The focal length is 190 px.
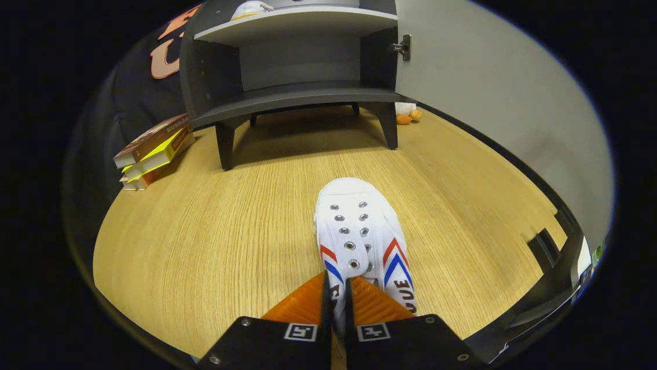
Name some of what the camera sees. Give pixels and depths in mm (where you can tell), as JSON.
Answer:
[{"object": "wooden counter", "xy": [207, 236], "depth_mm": 190}, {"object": "shoe cabinet", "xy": [293, 69], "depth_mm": 403}, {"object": "white sneaker", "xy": [360, 236]}]

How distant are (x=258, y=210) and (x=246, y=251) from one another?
64mm

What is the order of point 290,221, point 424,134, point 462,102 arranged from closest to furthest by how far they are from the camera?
point 462,102, point 290,221, point 424,134

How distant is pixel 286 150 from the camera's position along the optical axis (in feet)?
1.124

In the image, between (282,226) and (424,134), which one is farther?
(424,134)

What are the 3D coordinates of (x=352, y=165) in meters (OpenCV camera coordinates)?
(0.037, -0.035, 0.294)

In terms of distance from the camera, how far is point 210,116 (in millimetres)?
218

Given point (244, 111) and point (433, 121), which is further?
point (433, 121)

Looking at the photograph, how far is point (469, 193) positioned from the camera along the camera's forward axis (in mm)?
233

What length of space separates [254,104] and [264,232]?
0.194 meters

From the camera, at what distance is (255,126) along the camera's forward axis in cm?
47.0

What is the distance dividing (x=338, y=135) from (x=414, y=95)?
0.663 ft

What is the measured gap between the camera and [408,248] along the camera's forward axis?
172 mm

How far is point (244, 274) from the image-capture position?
15.4 centimetres

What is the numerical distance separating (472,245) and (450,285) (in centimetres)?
6.6

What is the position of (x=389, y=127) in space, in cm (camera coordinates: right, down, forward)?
(10.5, -11.8, 31.0)

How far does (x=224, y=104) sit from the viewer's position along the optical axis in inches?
10.63

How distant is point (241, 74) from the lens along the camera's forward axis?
0.380m
